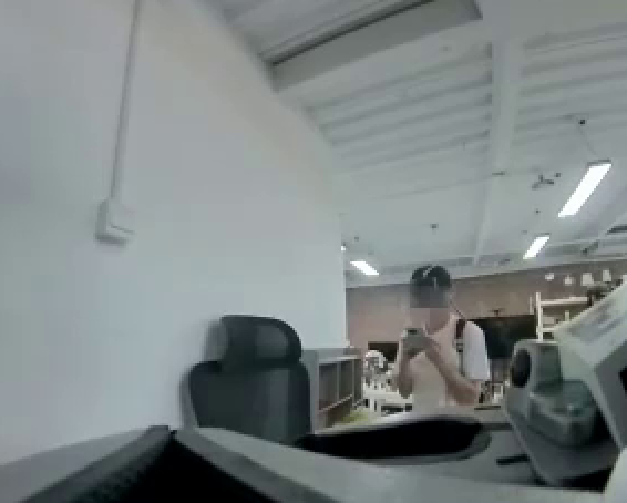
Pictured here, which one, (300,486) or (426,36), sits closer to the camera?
(300,486)

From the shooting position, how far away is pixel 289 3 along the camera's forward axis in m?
1.592

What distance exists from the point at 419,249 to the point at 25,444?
21.842ft

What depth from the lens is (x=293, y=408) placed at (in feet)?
3.632

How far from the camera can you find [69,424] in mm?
495

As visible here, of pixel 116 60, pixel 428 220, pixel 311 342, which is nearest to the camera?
pixel 116 60

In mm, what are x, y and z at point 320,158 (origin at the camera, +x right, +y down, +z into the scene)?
(69, -700, 2606)

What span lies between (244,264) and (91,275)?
0.687 metres

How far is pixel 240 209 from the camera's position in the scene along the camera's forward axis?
1.293 m

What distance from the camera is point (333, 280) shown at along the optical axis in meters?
2.389

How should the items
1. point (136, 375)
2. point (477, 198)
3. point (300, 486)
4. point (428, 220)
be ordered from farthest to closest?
point (428, 220) > point (477, 198) > point (136, 375) > point (300, 486)

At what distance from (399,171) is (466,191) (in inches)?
43.00

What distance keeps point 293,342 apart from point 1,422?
2.998 ft

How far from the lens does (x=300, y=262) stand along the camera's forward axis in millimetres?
1829

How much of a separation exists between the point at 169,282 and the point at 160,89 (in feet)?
2.066

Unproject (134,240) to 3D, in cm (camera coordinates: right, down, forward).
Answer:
(-43.5, -3.3, 74.5)

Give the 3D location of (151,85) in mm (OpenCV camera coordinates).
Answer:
(-461, -536, 903)

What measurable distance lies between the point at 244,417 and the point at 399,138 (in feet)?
9.079

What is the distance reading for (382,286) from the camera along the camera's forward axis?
744.0cm

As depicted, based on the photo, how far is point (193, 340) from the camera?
91.6cm

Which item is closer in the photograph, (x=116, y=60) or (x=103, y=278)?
(x=103, y=278)

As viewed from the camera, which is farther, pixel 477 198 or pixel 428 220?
pixel 428 220

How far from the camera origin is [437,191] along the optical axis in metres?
4.166
